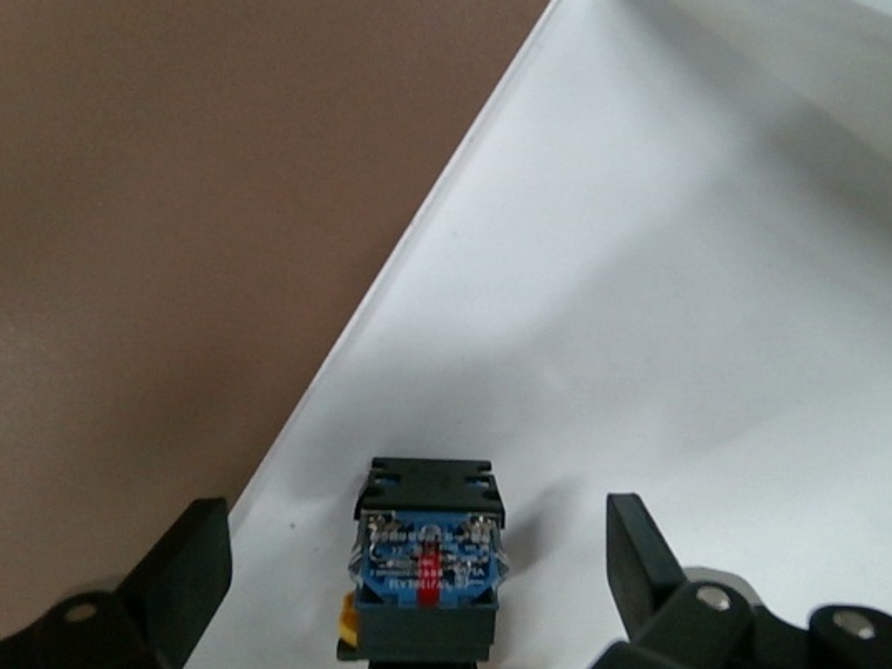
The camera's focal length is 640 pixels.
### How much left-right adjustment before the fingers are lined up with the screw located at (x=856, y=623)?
Right 7 cm.

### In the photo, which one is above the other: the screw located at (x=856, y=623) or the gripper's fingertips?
The gripper's fingertips.

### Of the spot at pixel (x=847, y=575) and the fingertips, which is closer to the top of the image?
The fingertips.

